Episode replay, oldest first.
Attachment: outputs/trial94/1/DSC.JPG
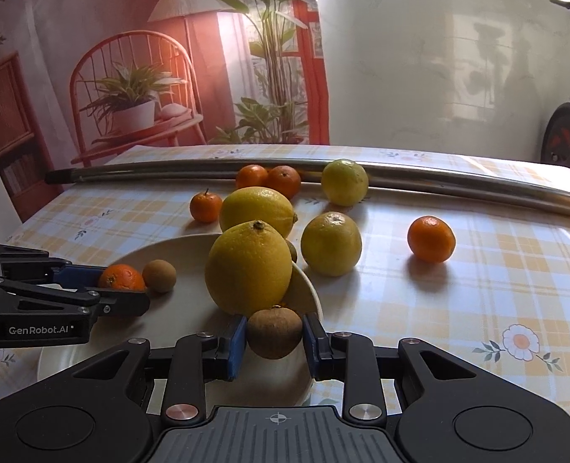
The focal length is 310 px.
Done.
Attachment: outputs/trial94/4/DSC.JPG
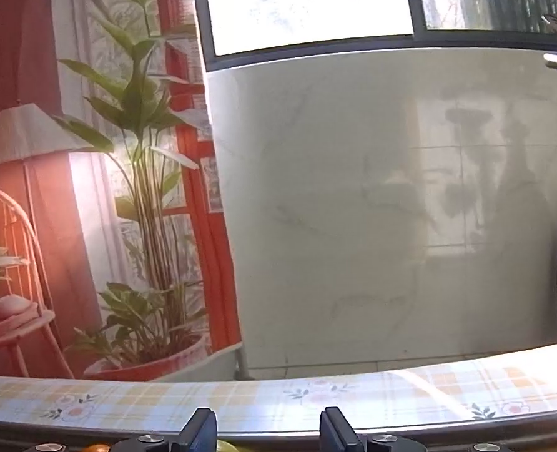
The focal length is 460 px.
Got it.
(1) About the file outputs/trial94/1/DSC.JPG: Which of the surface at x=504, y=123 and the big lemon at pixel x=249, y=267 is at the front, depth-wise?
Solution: The big lemon at pixel x=249, y=267
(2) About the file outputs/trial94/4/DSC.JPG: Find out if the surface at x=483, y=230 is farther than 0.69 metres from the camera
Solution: Yes
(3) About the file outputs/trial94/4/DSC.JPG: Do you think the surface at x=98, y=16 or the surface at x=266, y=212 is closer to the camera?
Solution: The surface at x=98, y=16
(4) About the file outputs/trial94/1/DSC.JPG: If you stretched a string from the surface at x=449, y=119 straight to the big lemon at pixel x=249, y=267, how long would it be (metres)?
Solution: Around 1.395 metres
